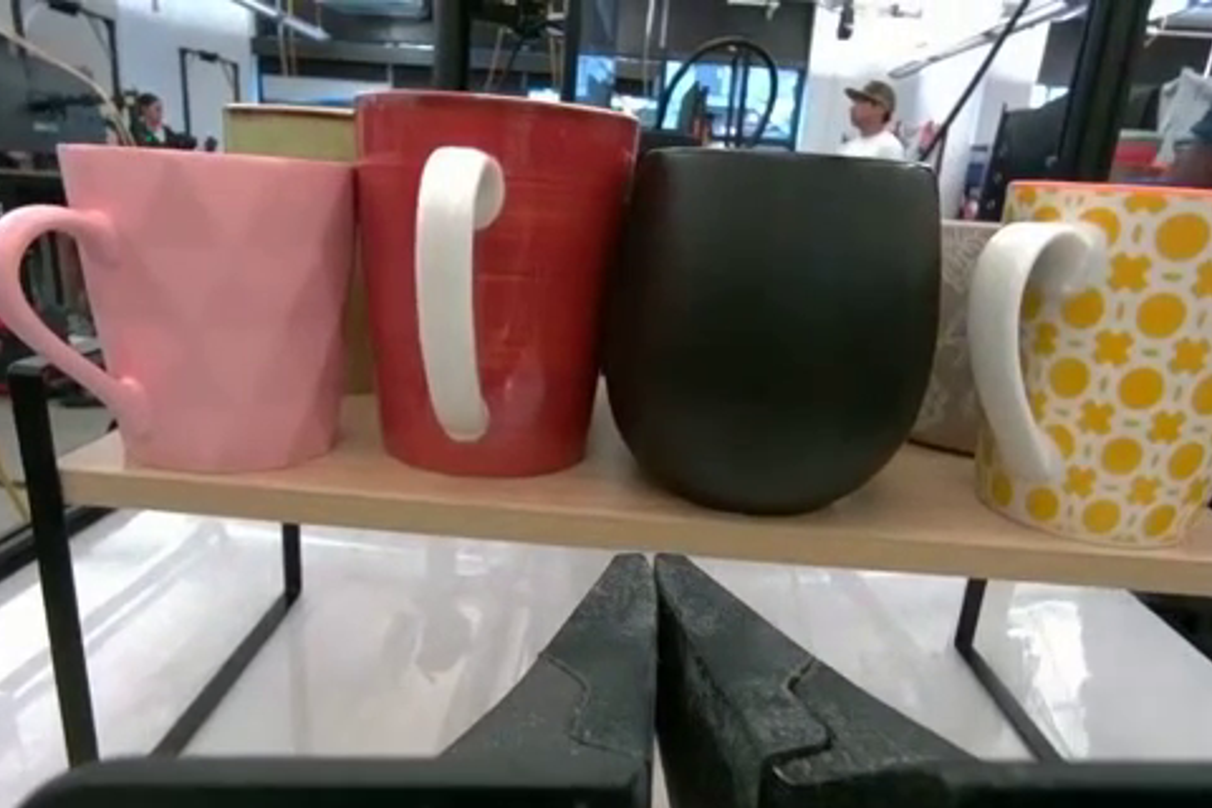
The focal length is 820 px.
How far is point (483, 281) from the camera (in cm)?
25.8
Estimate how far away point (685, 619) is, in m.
0.08
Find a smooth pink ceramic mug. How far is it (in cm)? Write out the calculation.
Location: (213, 236)
Edges: (149, 465), (175, 153)
Apparent size = √((175 - 149)² + (465 - 153)²) = 313 px
Real size ≈ 10.3 cm
Depth = focal length × real size / apparent size = 820 × 10.3 / 313 = 27.0 cm
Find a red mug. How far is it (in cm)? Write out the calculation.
Location: (496, 175)
Edges: (474, 472), (499, 97)
Apparent size = √((499 - 474)² + (472 - 97)²) = 376 px
Real size ≈ 12.1 cm
Depth = focal length × real size / apparent size = 820 × 12.1 / 376 = 26.4 cm
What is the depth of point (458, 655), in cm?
45.0
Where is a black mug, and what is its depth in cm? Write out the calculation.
Location: (768, 316)
Edges: (754, 514), (785, 151)
Apparent size = √((785 - 754)² + (514 - 151)²) = 364 px
Real size ≈ 11.0 cm
Depth = focal length × real size / apparent size = 820 × 11.0 / 364 = 24.8 cm
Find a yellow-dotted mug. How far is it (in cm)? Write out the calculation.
Location: (1140, 286)
Edges: (1135, 543), (1159, 187)
Apparent size = √((1159 - 1135)² + (543 - 187)²) = 357 px
Real size ≈ 11.1 cm
Depth = focal length × real size / apparent size = 820 × 11.1 / 357 = 25.5 cm
